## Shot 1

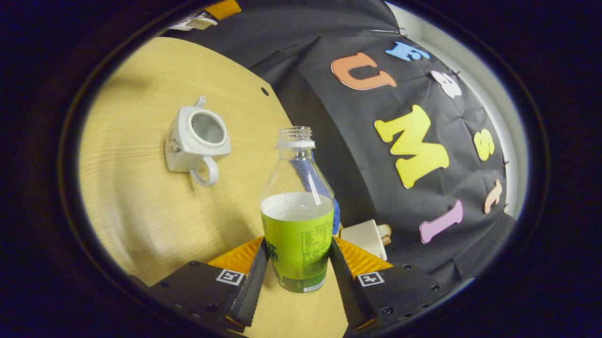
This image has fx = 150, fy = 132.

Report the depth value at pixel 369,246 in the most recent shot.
About 15.8 inches
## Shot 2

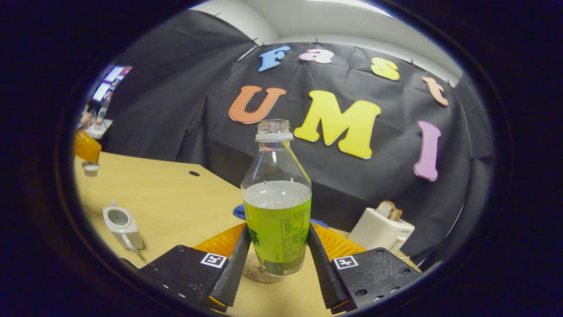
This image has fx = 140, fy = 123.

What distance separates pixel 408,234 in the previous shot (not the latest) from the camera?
About 21.7 inches
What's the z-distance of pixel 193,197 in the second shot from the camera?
About 15.1 inches
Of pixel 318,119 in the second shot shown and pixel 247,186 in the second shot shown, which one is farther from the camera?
Pixel 318,119 in the second shot shown
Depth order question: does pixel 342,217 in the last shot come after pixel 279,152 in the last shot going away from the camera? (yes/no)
Yes
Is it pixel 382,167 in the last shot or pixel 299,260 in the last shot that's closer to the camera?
Pixel 299,260 in the last shot
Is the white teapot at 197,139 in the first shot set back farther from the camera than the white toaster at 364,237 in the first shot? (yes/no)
No
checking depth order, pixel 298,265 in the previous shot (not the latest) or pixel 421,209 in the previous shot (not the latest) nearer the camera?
Pixel 298,265 in the previous shot (not the latest)
